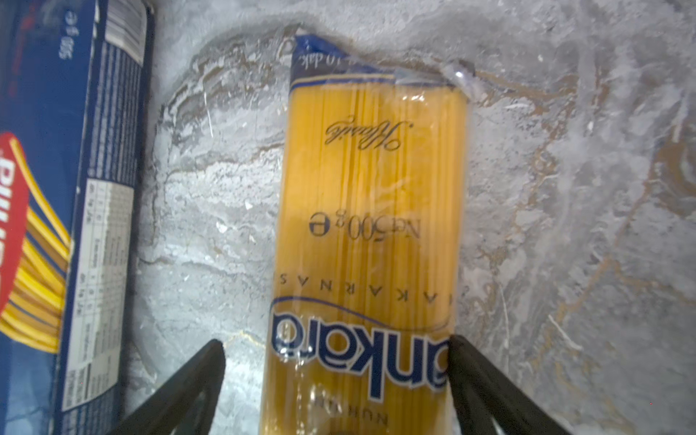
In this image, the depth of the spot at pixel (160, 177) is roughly 14.6 cm.
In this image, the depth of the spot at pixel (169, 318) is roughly 13.6 cm.
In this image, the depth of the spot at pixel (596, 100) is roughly 11.0 cm.
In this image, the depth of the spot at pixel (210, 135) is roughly 14.2 cm.
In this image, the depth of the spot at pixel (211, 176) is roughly 14.0 cm.
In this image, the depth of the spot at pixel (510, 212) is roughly 11.2 cm.
